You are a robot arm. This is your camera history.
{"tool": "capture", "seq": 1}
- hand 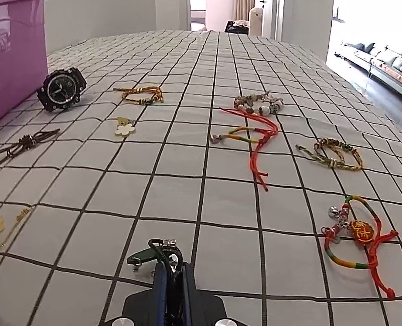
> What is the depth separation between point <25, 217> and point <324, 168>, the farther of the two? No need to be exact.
Behind point <25, 217>, at a greater camera distance, sits point <324, 168>, by 7 cm.
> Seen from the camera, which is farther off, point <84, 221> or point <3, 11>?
As for point <84, 221> and point <3, 11>, the farther away is point <3, 11>.
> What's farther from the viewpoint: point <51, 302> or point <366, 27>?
Depth comparison of point <51, 302> and point <366, 27>: the farther is point <366, 27>.
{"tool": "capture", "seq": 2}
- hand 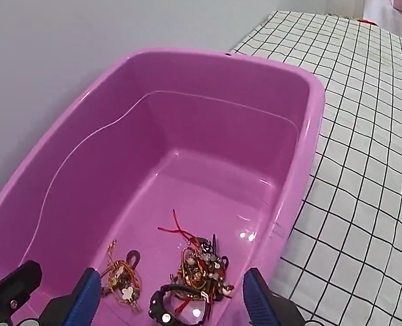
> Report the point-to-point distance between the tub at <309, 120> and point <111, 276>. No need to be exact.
A straight line from the tub at <309, 120> to point <111, 276> would be 31 cm long.
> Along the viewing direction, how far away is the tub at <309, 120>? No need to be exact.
From the viewpoint of this photo, the tub at <309, 120> is 21 cm away.
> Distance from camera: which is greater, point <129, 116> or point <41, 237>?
Measured from the camera, the farther of point <129, 116> and point <41, 237> is point <129, 116>.
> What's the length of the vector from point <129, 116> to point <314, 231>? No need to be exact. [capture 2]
The actual distance between point <129, 116> and point <314, 231> is close to 30 cm.
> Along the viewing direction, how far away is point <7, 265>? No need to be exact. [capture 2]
The camera is separated from point <7, 265> by 22 cm.
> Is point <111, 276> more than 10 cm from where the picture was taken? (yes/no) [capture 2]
yes
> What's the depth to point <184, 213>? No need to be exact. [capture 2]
The distance from the camera to point <184, 213> is 38 cm.
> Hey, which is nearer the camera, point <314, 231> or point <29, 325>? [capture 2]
In the depth comparison of point <314, 231> and point <29, 325>, the closer one is point <29, 325>.
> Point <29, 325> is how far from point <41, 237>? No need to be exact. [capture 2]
The distance from point <41, 237> to point <29, 325> is 24 cm.
